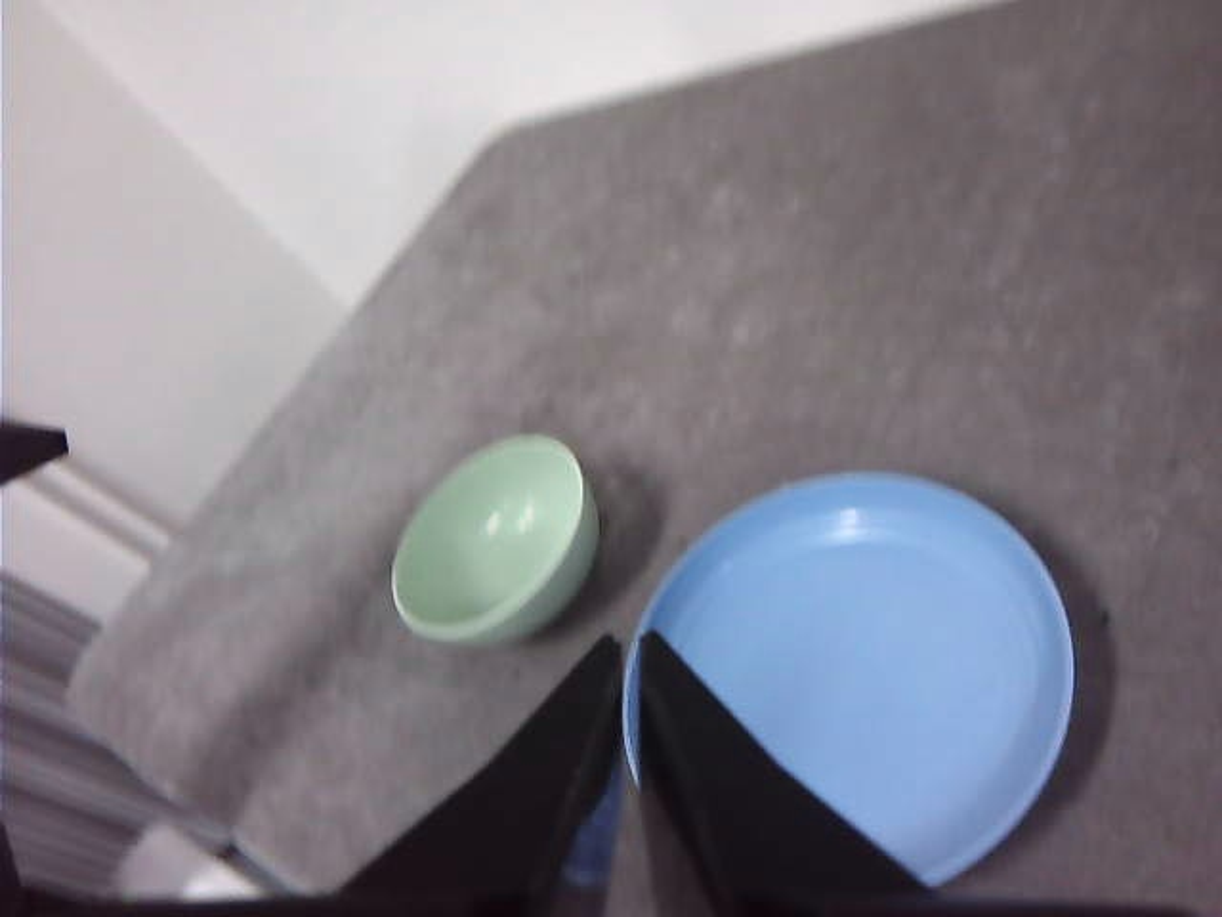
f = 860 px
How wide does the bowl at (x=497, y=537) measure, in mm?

Approx. 133mm

